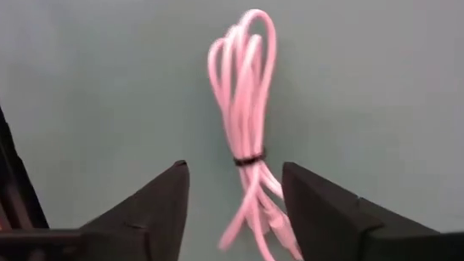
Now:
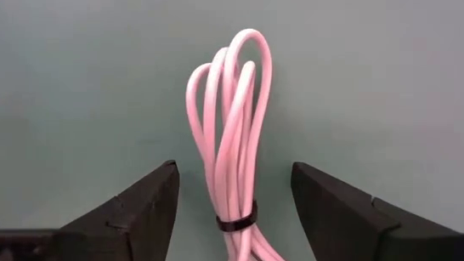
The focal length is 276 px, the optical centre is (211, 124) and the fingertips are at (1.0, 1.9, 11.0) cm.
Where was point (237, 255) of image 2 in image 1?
[249, 185]
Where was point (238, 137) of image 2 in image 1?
[249, 89]
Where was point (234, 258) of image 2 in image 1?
[247, 187]
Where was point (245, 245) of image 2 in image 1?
[255, 177]
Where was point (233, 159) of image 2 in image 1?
[245, 107]
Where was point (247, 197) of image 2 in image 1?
[257, 138]
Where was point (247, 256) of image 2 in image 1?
[257, 186]
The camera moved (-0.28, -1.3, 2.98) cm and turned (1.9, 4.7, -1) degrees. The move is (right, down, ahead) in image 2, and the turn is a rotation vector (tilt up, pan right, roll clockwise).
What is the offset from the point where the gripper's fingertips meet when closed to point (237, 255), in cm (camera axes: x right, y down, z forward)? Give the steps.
In image 1: (249, 185)
Lens distortion: small
With the camera's turn undone = (249, 185) rotated by (-1.9, -4.7, 1) degrees = (225, 195)
Shift in y = 195 - 255 = -60 px
Pixels from centre = 195 - 124 = 71 px
Depth = (focal length * move down - pixels from centre * move ahead) / shift = (276 * (-1.3) - 71 * 2.98) / (-60) = (-358.8 - 211.58) / (-60) = -570.38 / (-60) = 9.5 cm
Right of the camera = (x - centre x) * depth / focal length = (237 - 211) * 9.5 / 276 = 0.9 cm
Down from the camera = (y - centre y) * depth / focal length = (255 - 124) * 9.5 / 276 = 4.5 cm
Offset = (right, down, depth) - fingertips = (0.9, 4.5, 9.5) - (1.0, 1.9, 11.0) = (-0.1, 2.6, -1.5) cm
Between the fingers? no
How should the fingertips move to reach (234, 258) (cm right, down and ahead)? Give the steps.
In image 1: (247, 187)
Lens distortion: small
With the camera's turn undone = (247, 187) rotated by (-1.9, -4.7, 1) degrees = (223, 197)
Shift in y = 197 - 258 = -61 px
Pixels from centre = 197 - 124 = 73 px
Depth = (focal length * move down - pixels from centre * move ahead) / shift = (276 * (-1.3) - 73 * 2.98) / (-61) = (-358.8 - 217.54) / (-61) = -576.34 / (-61) = 9.4 cm
Right of the camera = (x - centre x) * depth / focal length = (234 - 211) * 9.4 / 276 = 0.8 cm
Down from the camera = (y - centre y) * depth / focal length = (258 - 124) * 9.4 / 276 = 4.6 cm
Offset = (right, down, depth) - fingertips = (0.8, 4.6, 9.4) - (1.0, 1.9, 11.0) = (-0.2, 2.7, -1.6) cm
Between the fingers? no
